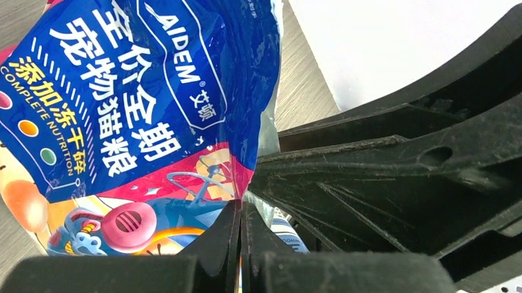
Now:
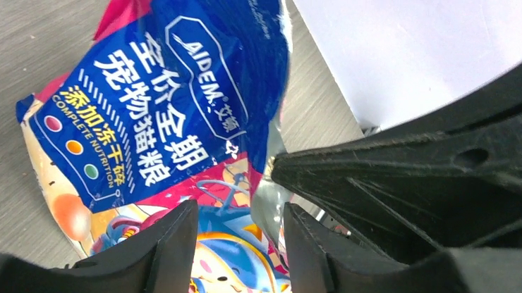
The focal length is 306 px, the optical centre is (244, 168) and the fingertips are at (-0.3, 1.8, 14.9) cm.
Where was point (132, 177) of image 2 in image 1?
[94, 165]
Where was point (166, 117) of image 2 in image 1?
[135, 100]
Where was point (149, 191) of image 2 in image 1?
[113, 182]
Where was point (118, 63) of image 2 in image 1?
[78, 33]
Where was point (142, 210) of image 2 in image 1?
[104, 203]
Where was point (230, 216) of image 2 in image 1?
[203, 209]
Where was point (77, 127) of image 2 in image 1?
[30, 106]
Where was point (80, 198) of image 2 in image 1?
[36, 186]
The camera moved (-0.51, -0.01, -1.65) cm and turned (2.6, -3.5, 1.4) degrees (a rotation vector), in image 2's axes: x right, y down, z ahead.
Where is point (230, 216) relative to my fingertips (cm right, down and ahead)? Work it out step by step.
Same point in image 1: (203, 209)
Lens distortion: small
Corrected for the turn = (203, 209) rotated by (-2.6, 3.5, -1.4) degrees = (223, 224)
Parallax in y = 224 - 216 = 8 px, too small to triangulate
Estimated depth ≈ 19.3 cm
Right of the camera = (x - centre x) * depth / focal length = (230 - 244) * 19.3 / 306 = -0.9 cm
Down from the camera = (y - centre y) * depth / focal length = (216 - 168) * 19.3 / 306 = 3.0 cm
From the fingertips = (right, down, depth) - fingertips = (-0.9, 3.0, 19.3) - (-0.3, 1.8, 14.9) = (-0.6, 1.2, 4.4) cm
Is that point where the fingertips would close? no
